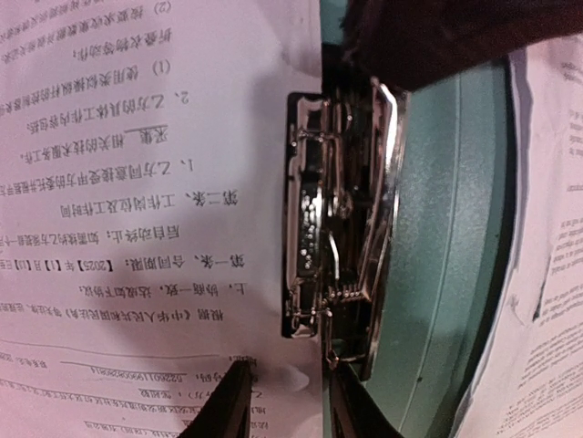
1. How far does the camera sit from the silver clip at (337,237)? Use a full sentence.
The silver clip at (337,237) lies at roughly 83 mm from the camera.
2. Depth estimate for the files at (137,182), please. Use a full sentence.
The files at (137,182) lies at roughly 79 mm from the camera.
3. Find the real distance, not the image one, between the files at (137,182) and the silver clip at (337,237). Use a full sentence.
The silver clip at (337,237) lies at a distance from the files at (137,182) of about 58 mm.
4. From the camera, how far is point (169,210)? Use a full sentence.
Measured from the camera, point (169,210) is 82 mm away.
5. What's the range from the camera to point (324,338)? Use a full sentence.
From where the picture was taken, point (324,338) is about 92 mm away.
6. What is the distance between the camera and point (466,294)? Use a full sentence.
Point (466,294) lies at roughly 94 mm from the camera.
7. Tell me how far it is between point (466,294) and point (397,401). Use a full sentence.
Measured point to point, point (466,294) and point (397,401) are 51 mm apart.
